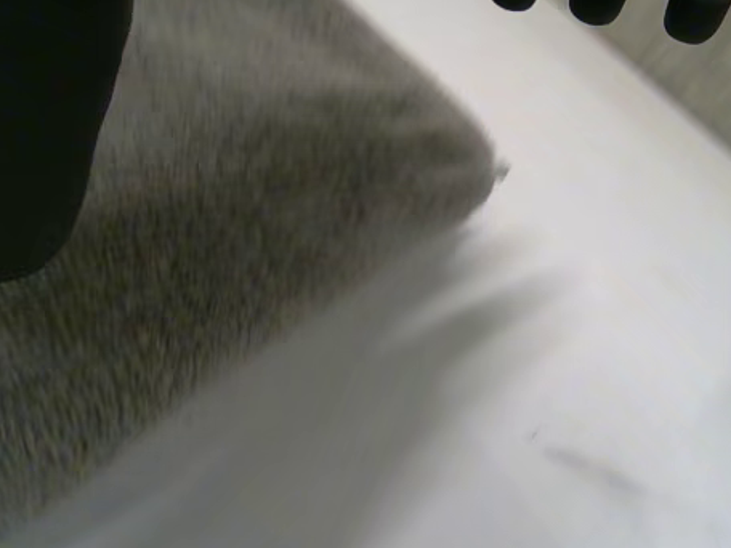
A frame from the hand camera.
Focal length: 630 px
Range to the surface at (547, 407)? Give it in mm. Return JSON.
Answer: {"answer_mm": 230}
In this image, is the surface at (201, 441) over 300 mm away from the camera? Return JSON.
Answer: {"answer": false}
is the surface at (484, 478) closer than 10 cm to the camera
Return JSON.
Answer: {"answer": false}
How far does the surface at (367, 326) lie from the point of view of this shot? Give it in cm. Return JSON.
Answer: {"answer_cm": 22.1}
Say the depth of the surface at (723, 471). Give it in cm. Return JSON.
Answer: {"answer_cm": 25.1}
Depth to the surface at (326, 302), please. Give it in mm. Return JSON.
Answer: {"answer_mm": 221}
